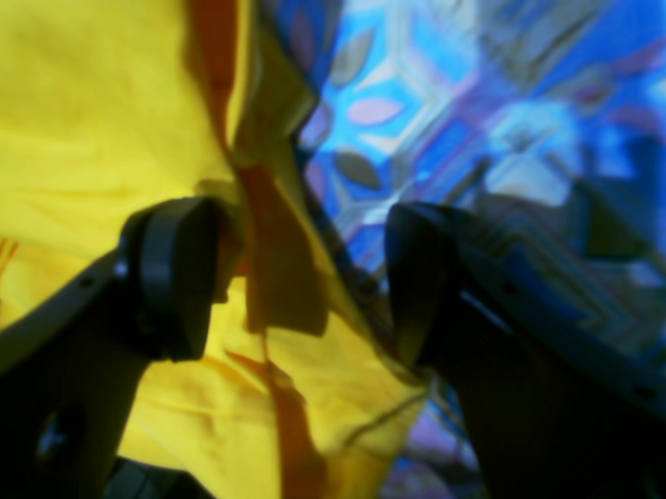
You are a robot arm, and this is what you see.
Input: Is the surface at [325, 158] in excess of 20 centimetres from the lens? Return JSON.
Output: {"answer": false}
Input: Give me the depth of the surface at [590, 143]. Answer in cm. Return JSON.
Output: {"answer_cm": 11.9}
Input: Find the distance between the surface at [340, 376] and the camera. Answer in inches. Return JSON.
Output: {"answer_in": 5.1}
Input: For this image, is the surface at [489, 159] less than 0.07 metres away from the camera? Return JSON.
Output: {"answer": false}
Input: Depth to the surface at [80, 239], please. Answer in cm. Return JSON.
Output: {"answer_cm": 13.3}
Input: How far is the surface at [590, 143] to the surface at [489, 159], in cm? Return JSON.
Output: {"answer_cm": 2.7}
